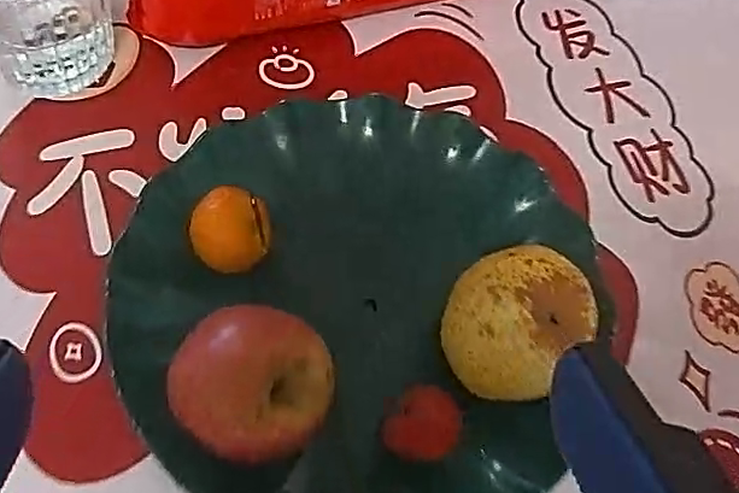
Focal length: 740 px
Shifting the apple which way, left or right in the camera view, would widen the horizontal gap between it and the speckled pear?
Left.

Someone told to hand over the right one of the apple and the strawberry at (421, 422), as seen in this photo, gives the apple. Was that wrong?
Yes.

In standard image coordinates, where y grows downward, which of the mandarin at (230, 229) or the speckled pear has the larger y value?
The speckled pear.

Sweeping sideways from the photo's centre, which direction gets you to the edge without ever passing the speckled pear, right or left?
Left.

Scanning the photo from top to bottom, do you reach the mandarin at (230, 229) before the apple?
Yes.

